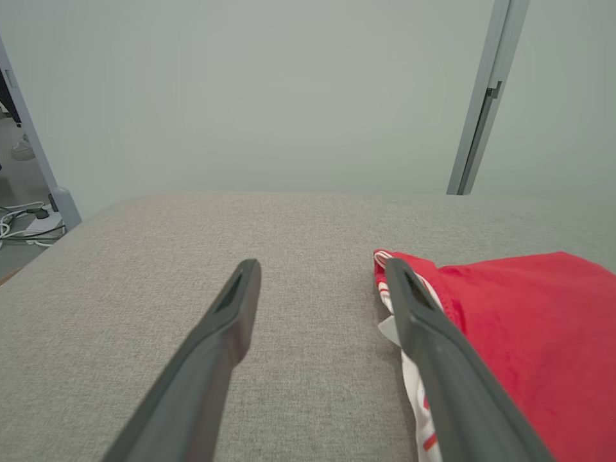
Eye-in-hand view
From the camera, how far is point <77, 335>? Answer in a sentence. The depth of point <77, 335> is 0.245 m.
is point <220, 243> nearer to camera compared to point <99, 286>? no
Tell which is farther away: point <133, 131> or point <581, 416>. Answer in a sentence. Of the two, point <133, 131> and point <581, 416>, the farther is point <133, 131>.
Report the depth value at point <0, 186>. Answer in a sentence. Point <0, 186> is at a depth of 1.409 m.
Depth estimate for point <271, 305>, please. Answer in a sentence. The camera sees point <271, 305> at a depth of 0.261 m.
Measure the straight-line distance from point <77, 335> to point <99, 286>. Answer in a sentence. As the crow flies, point <77, 335> to point <99, 286> is 0.059 m.
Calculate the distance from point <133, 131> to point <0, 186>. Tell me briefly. Straight-line distance, point <133, 131> to point <0, 186>: 1.167 m.
